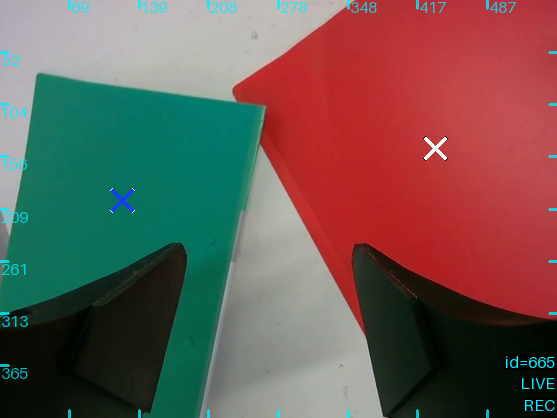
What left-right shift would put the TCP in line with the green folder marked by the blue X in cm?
left by 13.2 cm
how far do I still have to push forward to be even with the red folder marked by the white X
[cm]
~11.5 cm
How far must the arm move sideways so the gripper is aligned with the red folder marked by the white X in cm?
right by 12.1 cm
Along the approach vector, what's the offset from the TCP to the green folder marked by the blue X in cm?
~11.3 cm
